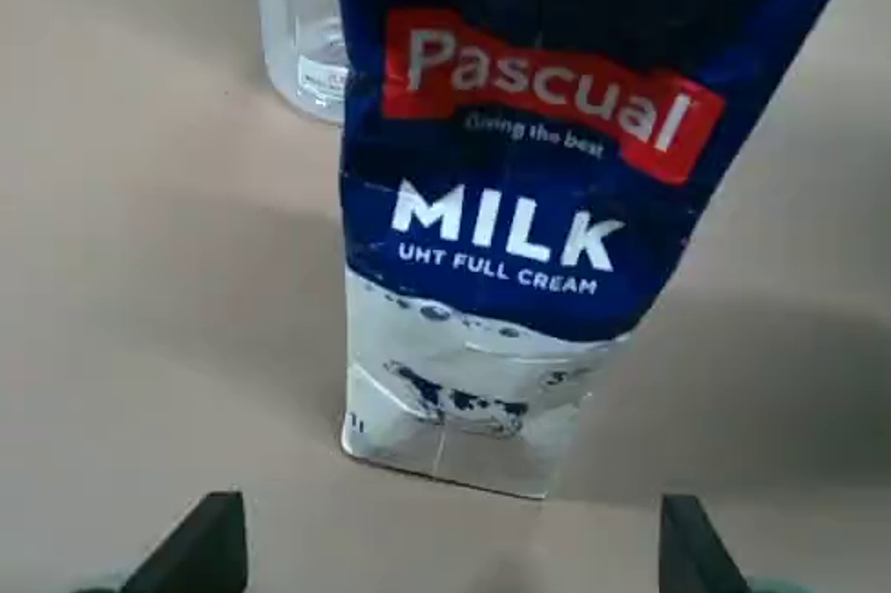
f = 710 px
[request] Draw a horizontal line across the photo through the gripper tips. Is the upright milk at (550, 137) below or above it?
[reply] Above.
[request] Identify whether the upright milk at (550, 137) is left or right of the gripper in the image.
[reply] Right.
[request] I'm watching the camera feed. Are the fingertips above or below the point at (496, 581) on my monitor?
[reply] Above.
